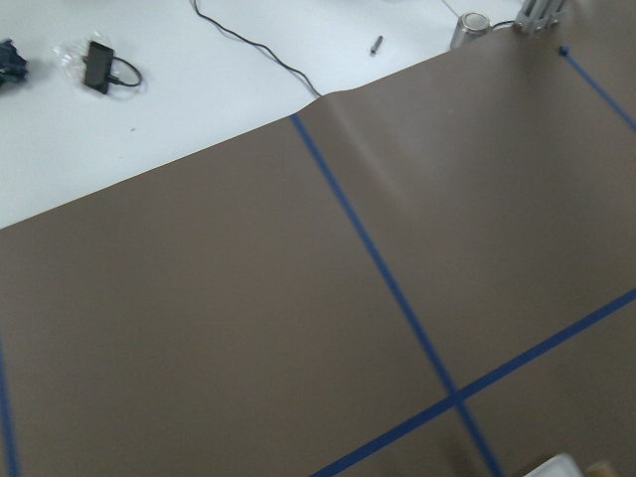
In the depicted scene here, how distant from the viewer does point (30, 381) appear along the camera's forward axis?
0.462 metres

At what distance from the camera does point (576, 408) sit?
1.506ft

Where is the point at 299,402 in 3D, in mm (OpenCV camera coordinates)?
(-19, 160, 457)

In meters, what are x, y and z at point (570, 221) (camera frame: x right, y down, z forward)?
(0.301, -0.024, 0.551)

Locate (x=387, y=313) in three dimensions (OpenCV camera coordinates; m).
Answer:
(0.074, 0.078, 0.498)

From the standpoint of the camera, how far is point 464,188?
569mm

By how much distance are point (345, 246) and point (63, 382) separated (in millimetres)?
325

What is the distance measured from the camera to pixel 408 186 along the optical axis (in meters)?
0.569

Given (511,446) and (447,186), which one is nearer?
(511,446)

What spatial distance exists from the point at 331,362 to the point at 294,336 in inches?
1.84

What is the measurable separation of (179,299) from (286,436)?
0.182 metres

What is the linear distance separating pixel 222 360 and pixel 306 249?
0.151m

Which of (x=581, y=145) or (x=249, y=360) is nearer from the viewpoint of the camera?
(x=249, y=360)

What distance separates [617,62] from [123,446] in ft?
2.619

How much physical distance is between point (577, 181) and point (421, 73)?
251 mm

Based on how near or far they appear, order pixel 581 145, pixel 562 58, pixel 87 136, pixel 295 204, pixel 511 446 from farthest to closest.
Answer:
pixel 87 136 → pixel 562 58 → pixel 581 145 → pixel 295 204 → pixel 511 446

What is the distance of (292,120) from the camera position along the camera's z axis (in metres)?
0.609

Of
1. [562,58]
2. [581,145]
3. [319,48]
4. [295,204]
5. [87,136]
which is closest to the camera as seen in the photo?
[295,204]

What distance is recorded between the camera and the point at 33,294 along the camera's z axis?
50.1 cm

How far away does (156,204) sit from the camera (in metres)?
0.552

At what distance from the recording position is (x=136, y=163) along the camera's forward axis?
0.697 m

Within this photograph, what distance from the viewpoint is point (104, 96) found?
75.7cm

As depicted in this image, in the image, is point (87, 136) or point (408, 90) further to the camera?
point (87, 136)
